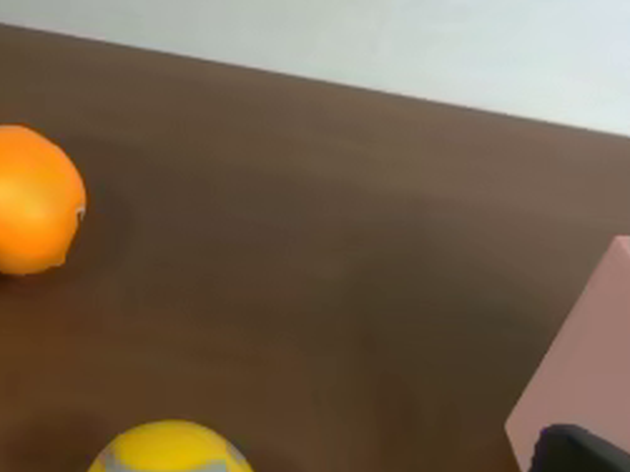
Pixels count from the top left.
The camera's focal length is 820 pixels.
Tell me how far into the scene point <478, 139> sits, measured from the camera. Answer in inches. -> 24.2
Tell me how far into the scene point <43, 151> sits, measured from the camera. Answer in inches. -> 13.3
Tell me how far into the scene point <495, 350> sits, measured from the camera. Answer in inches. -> 16.4
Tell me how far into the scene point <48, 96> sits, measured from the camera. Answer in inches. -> 19.9
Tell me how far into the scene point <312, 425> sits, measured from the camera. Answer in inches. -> 13.4
